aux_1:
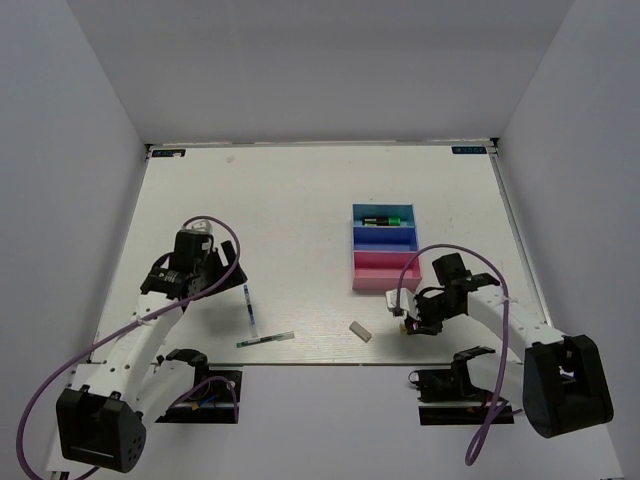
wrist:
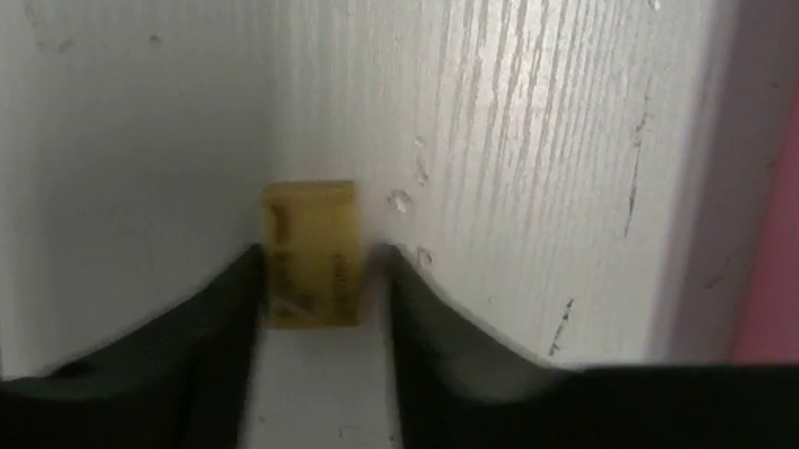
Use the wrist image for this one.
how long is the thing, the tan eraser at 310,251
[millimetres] 34
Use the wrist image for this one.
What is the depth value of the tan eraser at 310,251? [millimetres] 139
